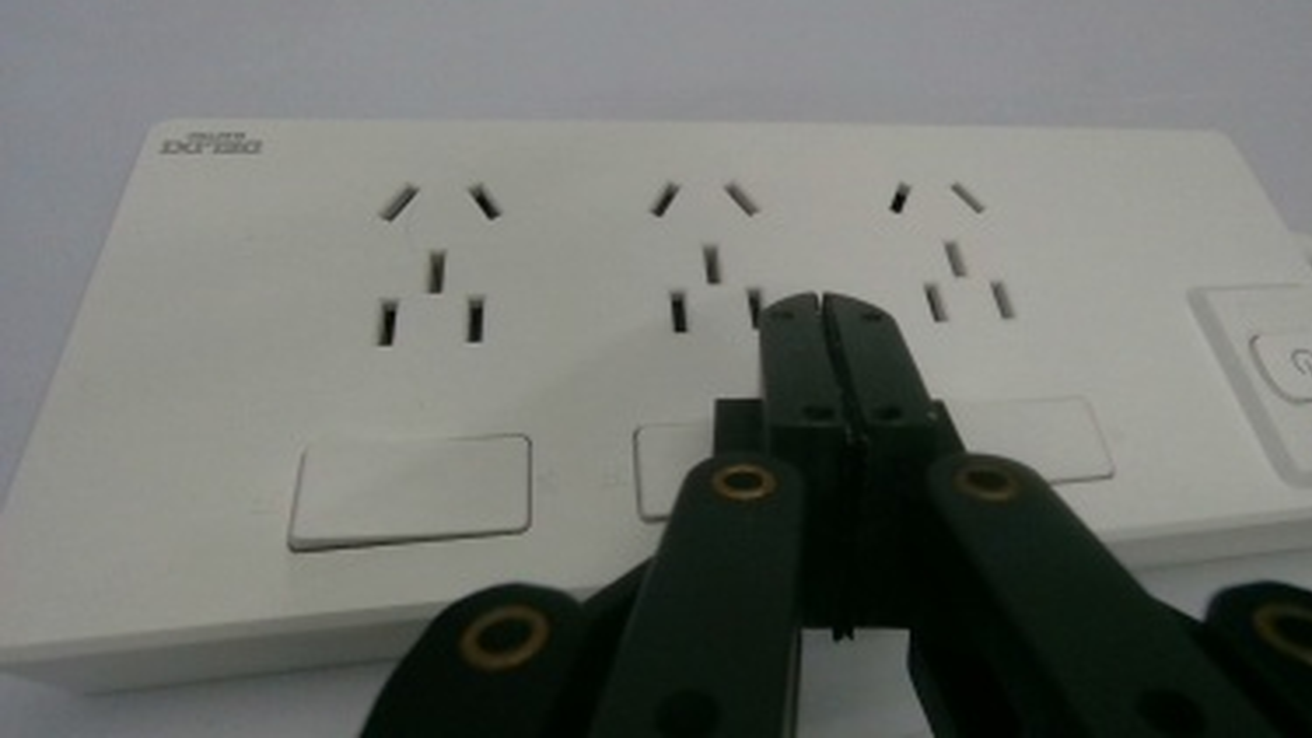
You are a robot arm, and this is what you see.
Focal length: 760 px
**need width of the white switch located at (390,491)**
13 millimeters

**How far do you reckon the power button located at (1306,362) is from the white switch located at (390,491)?
a: 148 millimeters b: 461 millimeters c: 262 millimeters d: 813 millimeters**
a

**how long is the thing, the white switch located at (390,491)
a: 28 millimeters b: 43 millimeters**
a

**Which of the white switch located at (390,491) and the power button located at (1306,362) is the camera farther from?
a: the power button b: the white switch**
a

